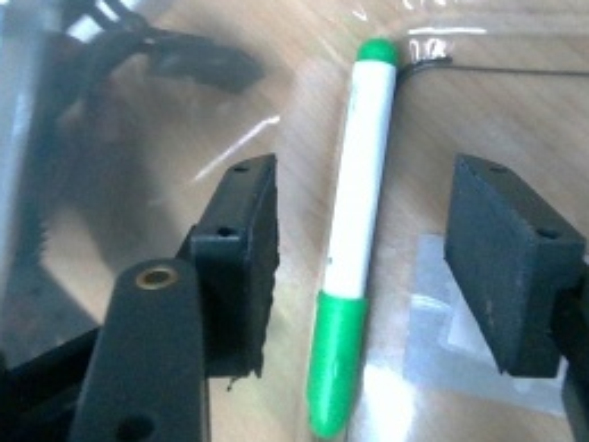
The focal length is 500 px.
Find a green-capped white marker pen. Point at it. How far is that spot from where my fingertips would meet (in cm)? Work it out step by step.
Where the fingertips would meet: at (354, 203), depth ≈ 11.2 cm
Green-capped white marker pen: at (342, 306), depth ≈ 16.4 cm
Forward = object depth - fingertip depth = 16.4 - 11.2 = 5.2 cm
Right of the fingertips ≈ 0.0 cm
Down from the fingertips ≈ 3.7 cm
Total distance = √(forward² + right² + down²) = √(5.2² + 0.0² + 3.7²) = 6.4 cm
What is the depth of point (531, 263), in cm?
7.4
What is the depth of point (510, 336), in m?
0.079
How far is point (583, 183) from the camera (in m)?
0.162
